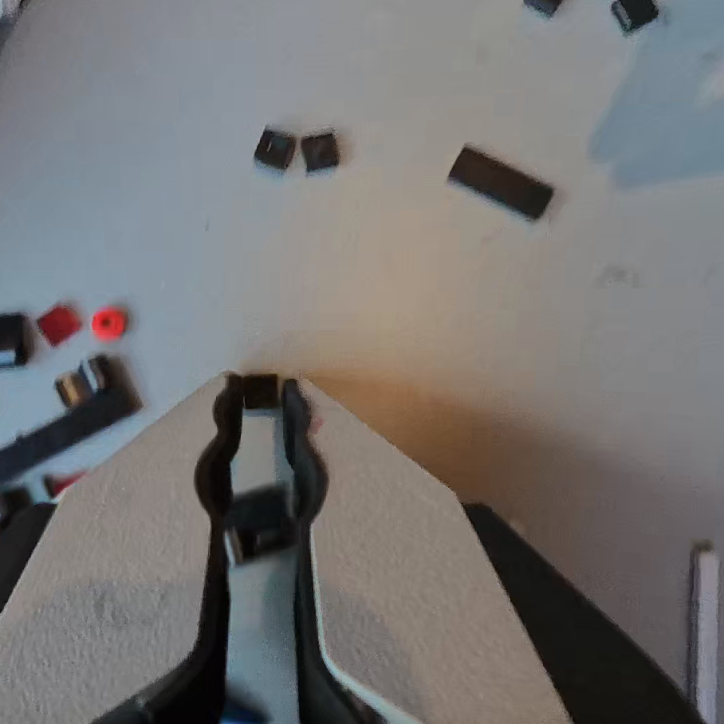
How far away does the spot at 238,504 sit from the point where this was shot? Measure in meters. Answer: About 0.144 meters.
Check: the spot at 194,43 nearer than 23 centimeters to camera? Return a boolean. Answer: True
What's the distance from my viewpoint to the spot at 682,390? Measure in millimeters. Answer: About 164 millimeters.
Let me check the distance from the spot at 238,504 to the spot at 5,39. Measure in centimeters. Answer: About 13.3 centimeters.
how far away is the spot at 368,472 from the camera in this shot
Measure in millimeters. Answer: About 101 millimeters.
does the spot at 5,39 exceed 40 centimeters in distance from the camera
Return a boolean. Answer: False
